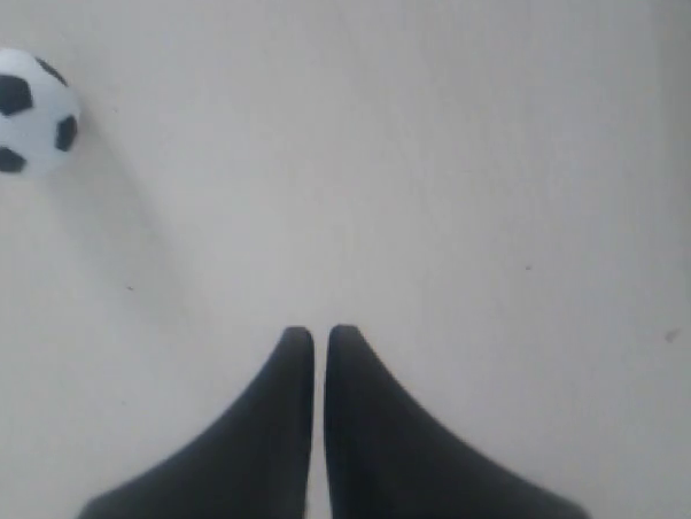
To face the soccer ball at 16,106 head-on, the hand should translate 7.9 centimetres to the left and 5.4 centimetres up.
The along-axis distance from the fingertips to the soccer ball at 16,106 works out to 4.8 centimetres.
